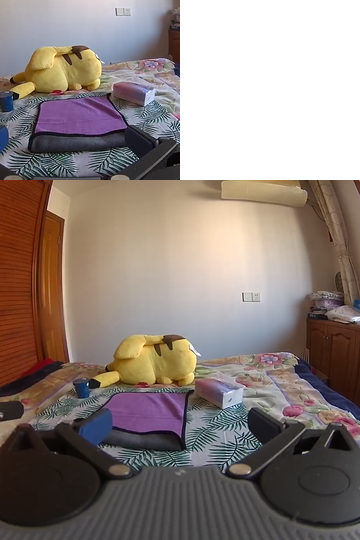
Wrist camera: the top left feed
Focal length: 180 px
the tissue pack seen at (134, 93) width across: 7.7 centimeters
the tissue pack seen at (134, 93) z-depth: 65.9 centimeters
the leaf-print cloth seen at (22, 118) to the folded towel seen at (78, 118) dist: 19.7 centimeters
